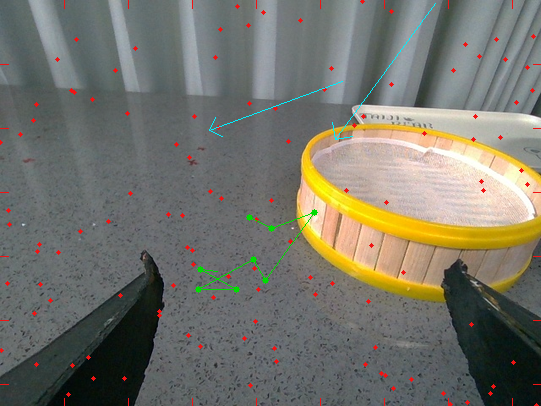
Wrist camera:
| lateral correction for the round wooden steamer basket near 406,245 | Right |
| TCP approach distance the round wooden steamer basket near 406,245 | 11.6 cm |
